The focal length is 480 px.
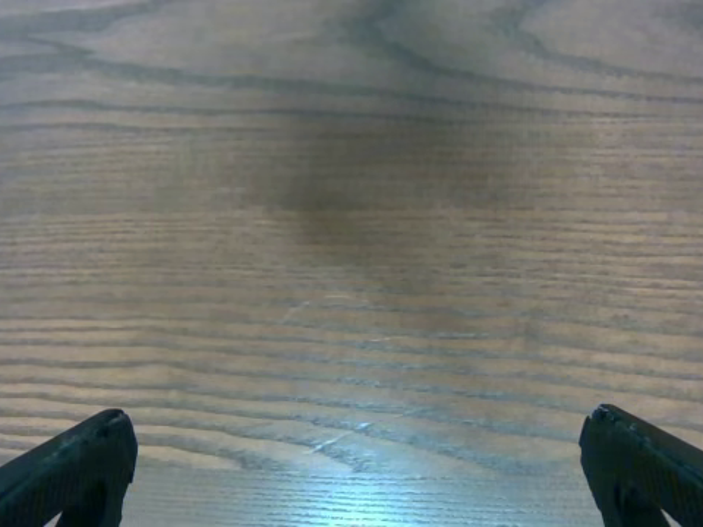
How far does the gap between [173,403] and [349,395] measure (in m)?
0.098

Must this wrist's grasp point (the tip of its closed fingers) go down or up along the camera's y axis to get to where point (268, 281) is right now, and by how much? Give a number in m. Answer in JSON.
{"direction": "up", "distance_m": 0.024}

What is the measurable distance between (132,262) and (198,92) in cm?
11.0

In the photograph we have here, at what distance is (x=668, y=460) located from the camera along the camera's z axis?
0.070 m

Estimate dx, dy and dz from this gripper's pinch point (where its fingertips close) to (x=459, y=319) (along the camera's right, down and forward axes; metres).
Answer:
(0.058, -0.003, 0.162)

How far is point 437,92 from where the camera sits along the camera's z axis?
277mm

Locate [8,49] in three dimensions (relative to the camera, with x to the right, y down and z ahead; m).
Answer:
(-0.221, -0.138, 0.307)

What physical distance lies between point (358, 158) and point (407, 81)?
56 mm

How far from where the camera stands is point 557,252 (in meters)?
0.257

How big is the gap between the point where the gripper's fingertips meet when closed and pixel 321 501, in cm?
18.0

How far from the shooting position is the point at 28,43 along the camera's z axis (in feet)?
1.005

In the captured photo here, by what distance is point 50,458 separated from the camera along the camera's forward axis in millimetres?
72

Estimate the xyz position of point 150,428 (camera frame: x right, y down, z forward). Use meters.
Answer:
(-0.111, 0.091, 0.263)

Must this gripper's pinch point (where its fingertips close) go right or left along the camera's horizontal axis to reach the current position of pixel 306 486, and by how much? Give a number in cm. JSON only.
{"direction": "left", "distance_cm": 2.4}

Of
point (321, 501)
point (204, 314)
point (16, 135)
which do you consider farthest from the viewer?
point (16, 135)

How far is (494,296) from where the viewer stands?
257 mm

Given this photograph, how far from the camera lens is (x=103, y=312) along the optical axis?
0.902 feet

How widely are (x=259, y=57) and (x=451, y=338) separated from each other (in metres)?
0.202

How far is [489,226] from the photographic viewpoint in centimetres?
26.3

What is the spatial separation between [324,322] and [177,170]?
0.414 ft

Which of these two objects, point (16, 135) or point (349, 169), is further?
point (16, 135)

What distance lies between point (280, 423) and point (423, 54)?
22.7cm

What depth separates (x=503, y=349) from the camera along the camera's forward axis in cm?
25.3

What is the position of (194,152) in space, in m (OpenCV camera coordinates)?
(-0.094, -0.066, 0.284)

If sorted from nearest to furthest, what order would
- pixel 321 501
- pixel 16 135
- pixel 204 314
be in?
pixel 321 501
pixel 204 314
pixel 16 135

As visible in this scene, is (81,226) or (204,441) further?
(81,226)
